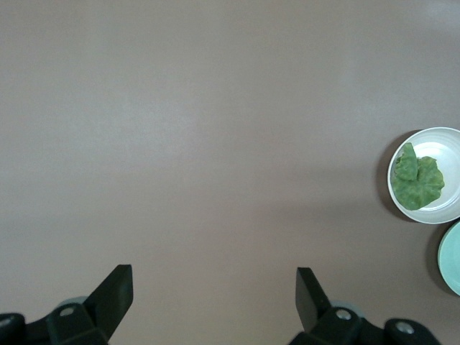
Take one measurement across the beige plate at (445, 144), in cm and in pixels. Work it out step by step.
Real size ≈ 19.0 cm
Opposite edges: (423, 130), (423, 223)
Size in pixels = 223 - 130 = 93 px
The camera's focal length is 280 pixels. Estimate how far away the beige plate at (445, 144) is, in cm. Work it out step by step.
Distance = focal length × real size / size in pixels = 280 × 19.0 / 93 = 57.2 cm
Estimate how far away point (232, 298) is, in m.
0.616
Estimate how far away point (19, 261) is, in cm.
61.8
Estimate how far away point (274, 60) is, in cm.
56.8
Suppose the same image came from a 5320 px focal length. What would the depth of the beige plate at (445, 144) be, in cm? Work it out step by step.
Distance = focal length × real size / size in pixels = 5320 × 19.0 / 93 = 1086.9 cm
